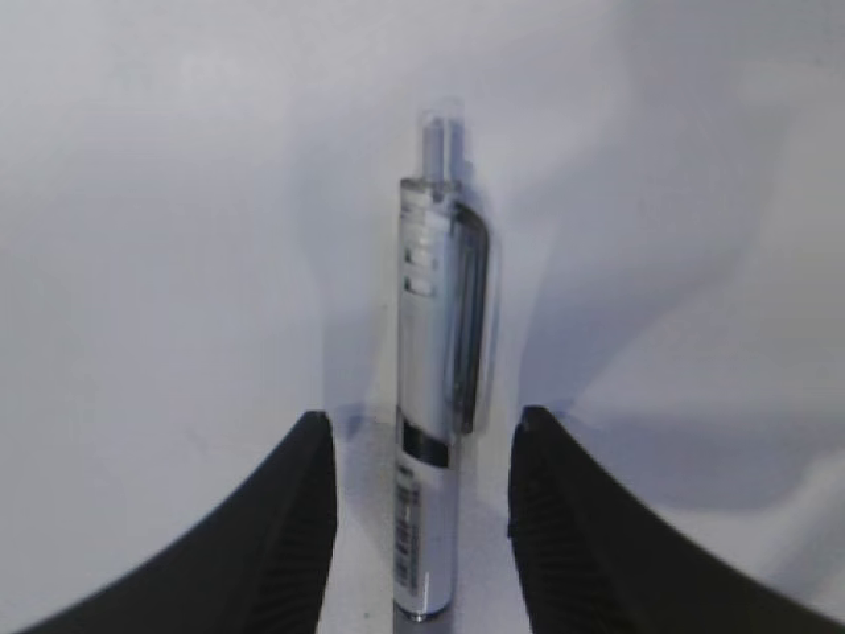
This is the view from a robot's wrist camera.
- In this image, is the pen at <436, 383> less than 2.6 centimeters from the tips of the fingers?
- yes
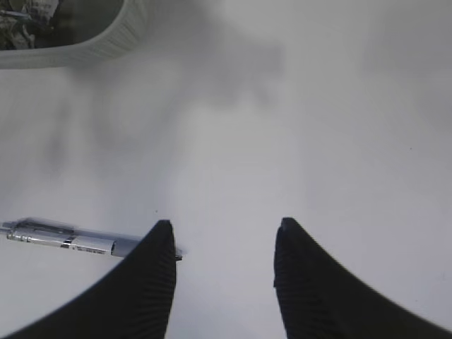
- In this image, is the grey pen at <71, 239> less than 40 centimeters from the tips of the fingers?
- yes
